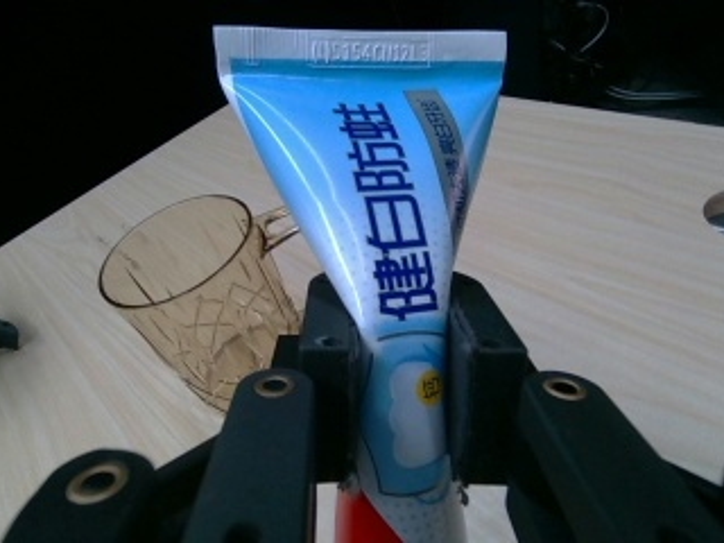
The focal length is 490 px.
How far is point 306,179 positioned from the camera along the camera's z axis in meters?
0.089

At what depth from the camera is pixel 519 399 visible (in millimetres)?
75

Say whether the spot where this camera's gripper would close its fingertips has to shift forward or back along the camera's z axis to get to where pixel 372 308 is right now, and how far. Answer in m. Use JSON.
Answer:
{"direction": "back", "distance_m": 0.030}

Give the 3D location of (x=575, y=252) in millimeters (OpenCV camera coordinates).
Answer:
(126, -11, 296)

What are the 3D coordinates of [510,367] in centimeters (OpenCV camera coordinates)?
(2.2, 1.4, 7.4)

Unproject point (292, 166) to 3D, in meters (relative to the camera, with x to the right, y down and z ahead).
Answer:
(-0.013, -0.019, 0.090)

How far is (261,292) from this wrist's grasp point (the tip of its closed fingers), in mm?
132

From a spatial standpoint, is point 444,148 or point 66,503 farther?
point 444,148

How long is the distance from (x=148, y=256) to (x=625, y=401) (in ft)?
0.782

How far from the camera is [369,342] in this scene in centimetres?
8.2

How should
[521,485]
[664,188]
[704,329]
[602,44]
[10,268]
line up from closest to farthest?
[521,485], [704,329], [664,188], [10,268], [602,44]

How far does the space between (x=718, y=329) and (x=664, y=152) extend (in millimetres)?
152

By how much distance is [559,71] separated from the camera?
4.476ft

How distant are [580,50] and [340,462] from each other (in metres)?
1.570

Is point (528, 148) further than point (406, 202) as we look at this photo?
Yes

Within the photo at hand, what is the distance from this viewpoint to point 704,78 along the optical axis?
4.831 ft

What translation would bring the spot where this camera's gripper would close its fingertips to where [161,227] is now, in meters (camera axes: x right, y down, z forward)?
(-0.107, -0.029, 0.135)

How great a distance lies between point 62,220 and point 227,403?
0.363 m

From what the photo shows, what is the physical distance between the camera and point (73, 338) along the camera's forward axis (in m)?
0.357

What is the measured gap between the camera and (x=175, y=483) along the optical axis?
0.061 m

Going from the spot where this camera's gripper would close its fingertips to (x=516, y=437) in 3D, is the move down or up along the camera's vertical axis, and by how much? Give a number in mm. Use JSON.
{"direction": "down", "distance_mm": 19}

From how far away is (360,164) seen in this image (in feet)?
0.295

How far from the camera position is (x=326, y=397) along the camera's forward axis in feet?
0.249

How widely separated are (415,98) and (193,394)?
0.249m

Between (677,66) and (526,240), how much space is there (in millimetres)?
1621

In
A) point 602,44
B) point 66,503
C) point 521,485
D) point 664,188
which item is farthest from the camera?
point 602,44

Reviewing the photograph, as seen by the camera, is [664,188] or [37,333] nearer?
[664,188]
